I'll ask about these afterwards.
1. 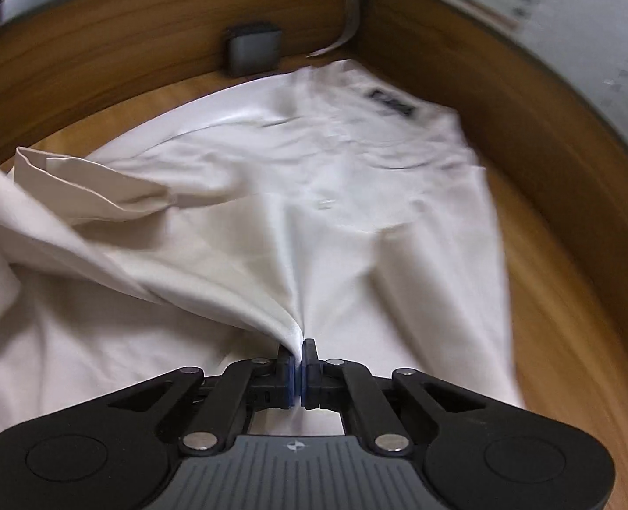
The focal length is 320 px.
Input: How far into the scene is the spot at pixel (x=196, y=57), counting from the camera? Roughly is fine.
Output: 30 centimetres
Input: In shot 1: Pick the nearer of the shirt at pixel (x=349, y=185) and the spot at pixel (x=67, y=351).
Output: the spot at pixel (x=67, y=351)
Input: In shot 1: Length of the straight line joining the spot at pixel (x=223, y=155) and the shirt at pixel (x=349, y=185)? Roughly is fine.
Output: 9 centimetres
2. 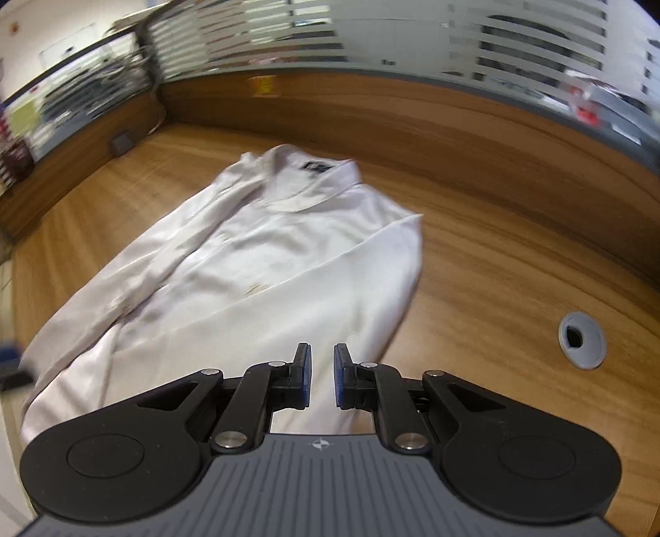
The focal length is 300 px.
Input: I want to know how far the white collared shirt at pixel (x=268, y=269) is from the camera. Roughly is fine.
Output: 29 centimetres
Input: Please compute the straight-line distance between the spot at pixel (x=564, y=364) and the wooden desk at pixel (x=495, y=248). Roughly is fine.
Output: 14 centimetres
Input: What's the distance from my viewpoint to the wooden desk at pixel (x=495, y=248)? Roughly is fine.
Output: 28 centimetres
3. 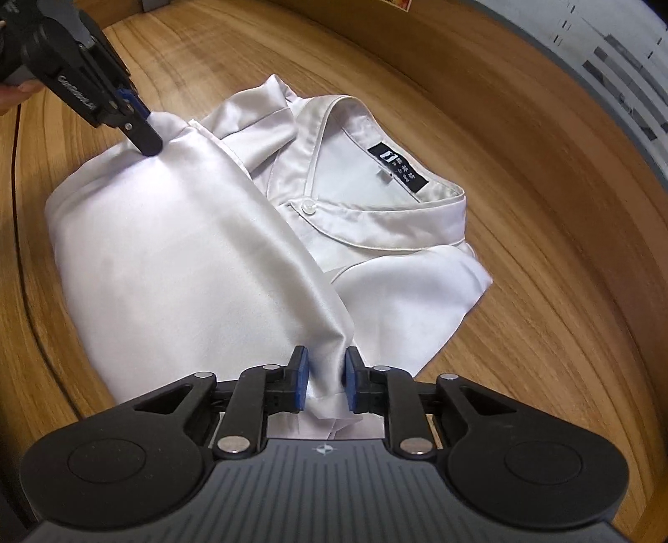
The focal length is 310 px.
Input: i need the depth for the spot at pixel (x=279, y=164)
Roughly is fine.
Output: 23 centimetres
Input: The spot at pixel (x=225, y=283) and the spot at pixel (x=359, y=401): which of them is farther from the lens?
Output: the spot at pixel (x=225, y=283)
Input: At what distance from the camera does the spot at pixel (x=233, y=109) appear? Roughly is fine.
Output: 23 centimetres
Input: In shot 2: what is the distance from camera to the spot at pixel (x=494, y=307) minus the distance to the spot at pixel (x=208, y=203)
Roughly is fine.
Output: -15 centimetres
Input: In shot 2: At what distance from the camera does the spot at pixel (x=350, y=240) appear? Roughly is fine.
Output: 29 centimetres
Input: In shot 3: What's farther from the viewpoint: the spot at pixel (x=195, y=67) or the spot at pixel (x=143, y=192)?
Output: the spot at pixel (x=195, y=67)
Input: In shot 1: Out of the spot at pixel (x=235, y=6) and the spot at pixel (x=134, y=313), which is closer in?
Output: the spot at pixel (x=134, y=313)
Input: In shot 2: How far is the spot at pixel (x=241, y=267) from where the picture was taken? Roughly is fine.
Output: 30 centimetres
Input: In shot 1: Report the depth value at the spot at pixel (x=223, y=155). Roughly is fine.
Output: 22 centimetres
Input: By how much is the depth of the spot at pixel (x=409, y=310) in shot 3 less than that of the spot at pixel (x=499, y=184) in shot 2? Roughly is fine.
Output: 12 centimetres
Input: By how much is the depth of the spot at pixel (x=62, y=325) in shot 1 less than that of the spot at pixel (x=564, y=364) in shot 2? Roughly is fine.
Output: 5 centimetres
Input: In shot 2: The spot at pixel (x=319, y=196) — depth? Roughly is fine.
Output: 34 centimetres
